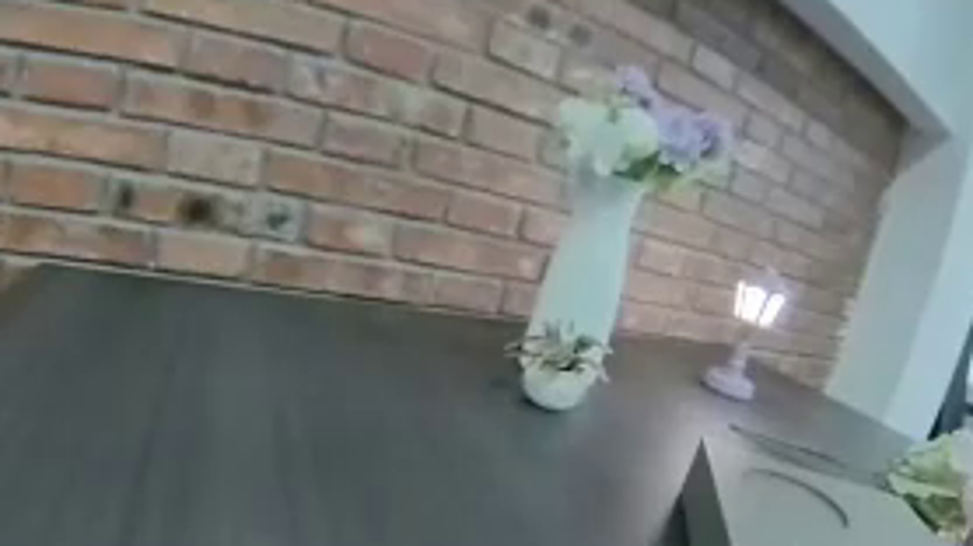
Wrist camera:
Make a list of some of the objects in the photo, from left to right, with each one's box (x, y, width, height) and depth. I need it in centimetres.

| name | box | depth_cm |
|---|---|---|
| small potted plant | [508, 326, 101, 87] | 48.4 |
| white flower vase | [525, 168, 123, 175] | 56.1 |
| small lamp | [704, 273, 84, 129] | 67.4 |

